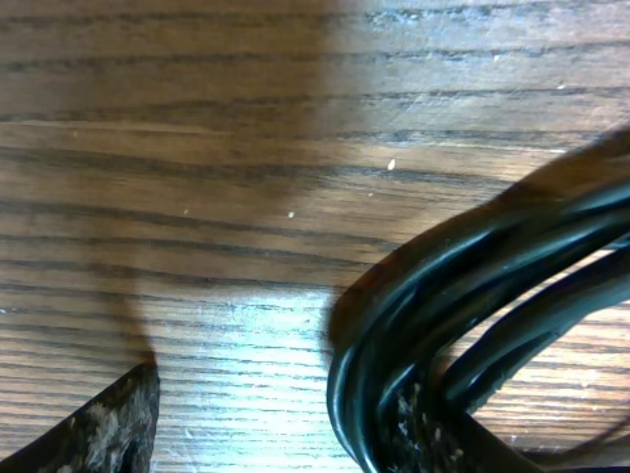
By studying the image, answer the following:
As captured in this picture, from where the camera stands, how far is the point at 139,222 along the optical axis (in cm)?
7.5

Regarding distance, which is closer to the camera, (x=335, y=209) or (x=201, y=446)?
(x=335, y=209)

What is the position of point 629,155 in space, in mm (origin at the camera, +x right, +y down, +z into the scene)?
(54, -14, 78)

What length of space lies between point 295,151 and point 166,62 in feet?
0.081

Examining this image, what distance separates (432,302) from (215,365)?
0.048 meters

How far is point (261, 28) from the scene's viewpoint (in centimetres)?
6.3

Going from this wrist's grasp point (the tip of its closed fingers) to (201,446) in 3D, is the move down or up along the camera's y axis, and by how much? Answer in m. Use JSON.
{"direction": "down", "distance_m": 0.018}

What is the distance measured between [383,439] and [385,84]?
0.246ft

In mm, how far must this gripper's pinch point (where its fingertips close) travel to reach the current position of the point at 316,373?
10

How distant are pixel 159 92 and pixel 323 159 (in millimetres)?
29

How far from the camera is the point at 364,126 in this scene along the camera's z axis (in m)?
0.071

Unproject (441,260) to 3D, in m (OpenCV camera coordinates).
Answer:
(0.023, 0.004, 0.081)

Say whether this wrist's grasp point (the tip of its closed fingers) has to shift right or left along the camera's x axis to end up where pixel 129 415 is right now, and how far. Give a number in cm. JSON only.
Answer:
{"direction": "left", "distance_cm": 2.5}

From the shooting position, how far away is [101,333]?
0.281 feet

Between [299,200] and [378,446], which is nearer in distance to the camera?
[299,200]

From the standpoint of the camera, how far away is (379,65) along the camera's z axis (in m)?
0.067

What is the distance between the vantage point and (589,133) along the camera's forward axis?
2.98 inches

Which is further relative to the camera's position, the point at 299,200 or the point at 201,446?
the point at 201,446

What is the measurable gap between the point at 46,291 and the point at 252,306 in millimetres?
41

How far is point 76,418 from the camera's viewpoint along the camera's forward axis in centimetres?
6.4

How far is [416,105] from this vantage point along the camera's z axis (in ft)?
0.232

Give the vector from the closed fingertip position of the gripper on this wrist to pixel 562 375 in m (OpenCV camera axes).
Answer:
(0.066, -0.002, 0.008)

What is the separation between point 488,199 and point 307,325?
4.3cm

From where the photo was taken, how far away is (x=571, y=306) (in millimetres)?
83

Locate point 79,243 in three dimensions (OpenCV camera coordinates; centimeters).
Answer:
(-4.4, 0.1, 7.6)
